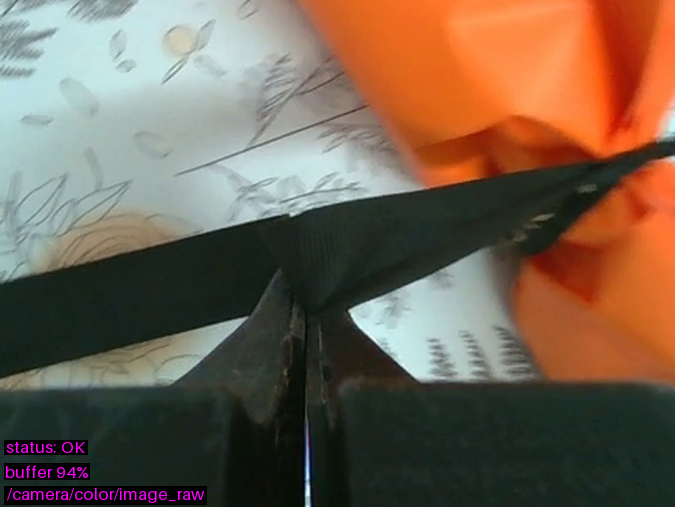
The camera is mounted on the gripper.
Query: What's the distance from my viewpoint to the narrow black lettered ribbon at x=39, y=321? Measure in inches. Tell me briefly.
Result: The range from the camera to the narrow black lettered ribbon at x=39, y=321 is 6.4in.
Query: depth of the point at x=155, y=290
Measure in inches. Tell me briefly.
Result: The point at x=155, y=290 appears at a camera distance of 6.9in.
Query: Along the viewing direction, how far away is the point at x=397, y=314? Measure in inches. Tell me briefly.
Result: Along the camera's viewing axis, the point at x=397, y=314 is 8.0in out.
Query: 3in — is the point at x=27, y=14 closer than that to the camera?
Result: No
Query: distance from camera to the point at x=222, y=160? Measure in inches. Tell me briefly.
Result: From the lens, the point at x=222, y=160 is about 7.3in away.
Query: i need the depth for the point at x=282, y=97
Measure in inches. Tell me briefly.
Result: Looking through the camera, the point at x=282, y=97 is about 7.6in away.
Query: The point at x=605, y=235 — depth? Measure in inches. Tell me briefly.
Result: The distance from the camera to the point at x=605, y=235 is 6.9in.
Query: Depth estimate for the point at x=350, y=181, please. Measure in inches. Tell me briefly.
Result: The estimated depth of the point at x=350, y=181 from the camera is 7.9in.
